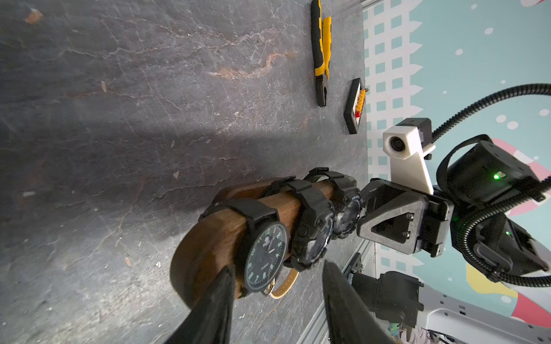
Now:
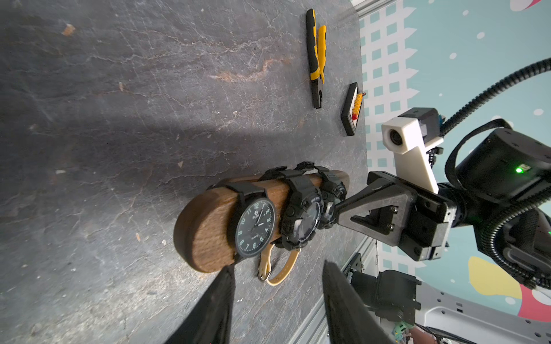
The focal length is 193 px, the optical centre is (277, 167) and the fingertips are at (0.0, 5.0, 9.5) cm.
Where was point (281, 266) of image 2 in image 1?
[284, 275]
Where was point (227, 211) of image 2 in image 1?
[234, 242]
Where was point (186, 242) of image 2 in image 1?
[186, 286]
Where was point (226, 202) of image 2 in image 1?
[233, 231]
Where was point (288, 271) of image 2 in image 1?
[292, 282]
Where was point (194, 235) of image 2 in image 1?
[196, 276]
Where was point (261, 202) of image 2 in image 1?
[273, 226]
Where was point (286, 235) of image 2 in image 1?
[297, 257]
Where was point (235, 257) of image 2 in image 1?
[242, 290]
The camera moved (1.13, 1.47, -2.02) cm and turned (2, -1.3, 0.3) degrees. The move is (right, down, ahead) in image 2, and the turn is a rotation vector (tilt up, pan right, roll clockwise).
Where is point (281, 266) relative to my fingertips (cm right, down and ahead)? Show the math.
Same point in image 1: (284, 275)
Lens distortion: small
With the camera's turn undone = (284, 275) rotated by (-2, 1.3, -0.3) degrees = (289, 284)
Parallax in y = 284 - 266 = 18 px
Pixels from centre = 284 - 167 = 117 px
Depth = (focal length * move down - pixels from centre * move ahead) / parallax = (193 * 1.47 - 117 * (-2.02)) / 18 = (283.71 - (-236.34)) / 18 = 520.05 / 18 = 28.9 cm
Right of the camera ≈ 0.5 cm
Down from the camera ≈ 13.9 cm
Offset = (right, down, depth) - fingertips = (0.5, 13.9, 28.9) - (0.0, 5.0, 9.5) = (0.5, 8.9, 19.4) cm
Would the fingertips close on that exact spot? no
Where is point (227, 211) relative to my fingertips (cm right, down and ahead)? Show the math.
Same point in image 1: (234, 242)
Lens distortion: small
With the camera's turn undone = (234, 242) rotated by (-2, 1.3, -0.3) degrees = (238, 250)
Parallax in y = 250 - 211 = 39 px
Pixels from centre = 250 - 167 = 83 px
Depth = (focal length * move down - pixels from centre * move ahead) / parallax = (193 * 1.47 - 83 * (-2.02)) / 39 = (283.71 - (-167.66)) / 39 = 451.37 / 39 = 11.6 cm
Right of the camera ≈ -3.1 cm
Down from the camera ≈ 2.5 cm
Offset = (right, down, depth) - fingertips = (-3.1, 2.5, 11.6) - (0.0, 5.0, 9.5) = (-3.1, -2.5, 2.1) cm
Would the fingertips close on that exact spot? no
